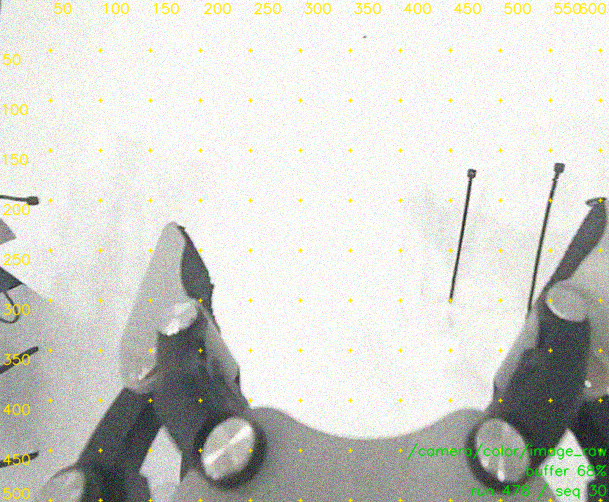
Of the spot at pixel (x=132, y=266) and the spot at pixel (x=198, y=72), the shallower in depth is the spot at pixel (x=198, y=72).
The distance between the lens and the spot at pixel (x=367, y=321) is 10.9 in.
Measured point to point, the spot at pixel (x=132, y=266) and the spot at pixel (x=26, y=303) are 82.7 in apart.
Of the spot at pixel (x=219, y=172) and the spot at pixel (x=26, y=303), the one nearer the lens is the spot at pixel (x=219, y=172).
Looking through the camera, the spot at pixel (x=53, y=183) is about 19.8 in away.
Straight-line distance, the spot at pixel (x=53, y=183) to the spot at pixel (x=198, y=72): 10.0 in.
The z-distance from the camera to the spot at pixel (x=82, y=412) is 82.1 in.
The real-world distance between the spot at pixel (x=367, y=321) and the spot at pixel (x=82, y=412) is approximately 85.6 in.
